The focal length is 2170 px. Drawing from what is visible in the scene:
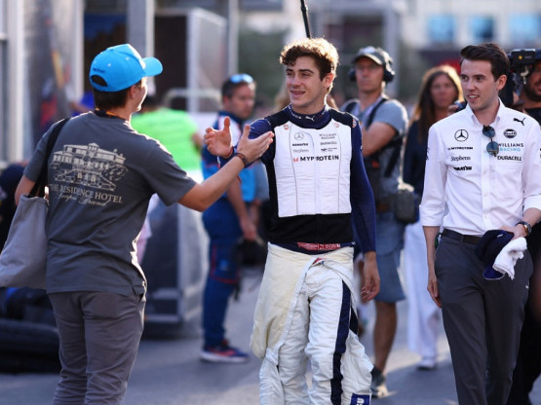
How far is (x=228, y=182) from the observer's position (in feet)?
30.6

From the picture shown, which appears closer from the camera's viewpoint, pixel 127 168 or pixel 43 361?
pixel 127 168

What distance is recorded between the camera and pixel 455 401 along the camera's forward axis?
13807mm

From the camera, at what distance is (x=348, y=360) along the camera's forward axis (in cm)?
1022

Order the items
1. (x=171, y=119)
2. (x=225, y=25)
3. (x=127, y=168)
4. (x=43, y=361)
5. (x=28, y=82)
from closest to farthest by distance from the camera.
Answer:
(x=127, y=168)
(x=43, y=361)
(x=171, y=119)
(x=28, y=82)
(x=225, y=25)

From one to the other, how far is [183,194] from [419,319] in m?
7.13

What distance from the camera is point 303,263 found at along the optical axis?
10335 millimetres

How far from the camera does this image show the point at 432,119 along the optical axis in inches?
596

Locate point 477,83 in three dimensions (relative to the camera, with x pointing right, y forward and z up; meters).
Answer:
(0.98, 10.34, 0.57)

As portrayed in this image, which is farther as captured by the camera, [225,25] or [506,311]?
[225,25]

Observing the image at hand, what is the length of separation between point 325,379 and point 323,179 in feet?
3.24

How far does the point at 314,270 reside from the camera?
10.3 meters

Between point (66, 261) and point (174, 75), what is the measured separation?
917 inches

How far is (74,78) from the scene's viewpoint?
24.7 metres

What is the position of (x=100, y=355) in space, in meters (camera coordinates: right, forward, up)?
(-0.70, 9.00, -0.64)

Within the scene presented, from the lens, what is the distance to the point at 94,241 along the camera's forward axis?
9035 millimetres

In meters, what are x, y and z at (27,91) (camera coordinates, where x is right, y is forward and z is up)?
(-2.45, 21.95, 1.13)

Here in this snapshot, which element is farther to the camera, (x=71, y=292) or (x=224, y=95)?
(x=224, y=95)

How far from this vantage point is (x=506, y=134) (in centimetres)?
1027

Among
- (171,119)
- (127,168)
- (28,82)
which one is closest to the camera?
(127,168)

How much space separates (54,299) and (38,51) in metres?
13.6

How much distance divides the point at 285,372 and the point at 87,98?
10751mm

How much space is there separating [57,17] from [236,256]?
772cm
